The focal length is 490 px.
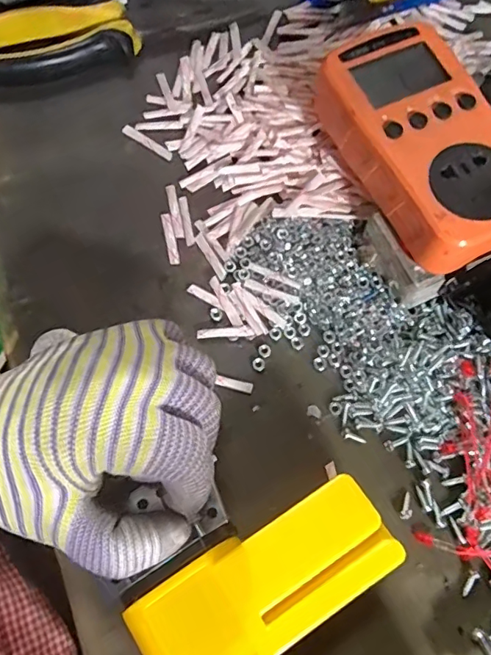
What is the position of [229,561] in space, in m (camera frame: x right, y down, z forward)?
(-0.007, 0.096, 0.196)

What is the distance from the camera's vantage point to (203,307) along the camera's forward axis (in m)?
0.283

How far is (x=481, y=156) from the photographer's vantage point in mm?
238

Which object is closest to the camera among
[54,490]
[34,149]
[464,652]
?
[54,490]

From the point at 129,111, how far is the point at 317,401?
218mm

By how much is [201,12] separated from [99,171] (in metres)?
0.129

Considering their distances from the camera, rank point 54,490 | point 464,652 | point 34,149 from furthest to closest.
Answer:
1. point 34,149
2. point 464,652
3. point 54,490

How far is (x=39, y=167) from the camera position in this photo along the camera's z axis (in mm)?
313

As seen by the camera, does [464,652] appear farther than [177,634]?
Yes

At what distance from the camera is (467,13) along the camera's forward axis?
349 millimetres

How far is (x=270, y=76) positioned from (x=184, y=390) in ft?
0.745

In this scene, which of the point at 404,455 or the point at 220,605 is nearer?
the point at 220,605

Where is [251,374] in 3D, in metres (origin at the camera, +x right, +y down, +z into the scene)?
(0.003, 0.027, 0.271)

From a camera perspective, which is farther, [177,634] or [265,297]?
[265,297]

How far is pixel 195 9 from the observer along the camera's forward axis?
0.339 m

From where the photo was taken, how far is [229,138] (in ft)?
1.028

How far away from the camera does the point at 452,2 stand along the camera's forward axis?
1.142ft

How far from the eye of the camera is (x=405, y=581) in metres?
0.239

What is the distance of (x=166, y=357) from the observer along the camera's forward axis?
210 millimetres

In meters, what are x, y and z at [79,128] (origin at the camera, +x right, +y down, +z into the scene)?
(-0.106, -0.126, 0.323)

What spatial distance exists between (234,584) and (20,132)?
0.966 feet

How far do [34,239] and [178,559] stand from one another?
20.3 centimetres
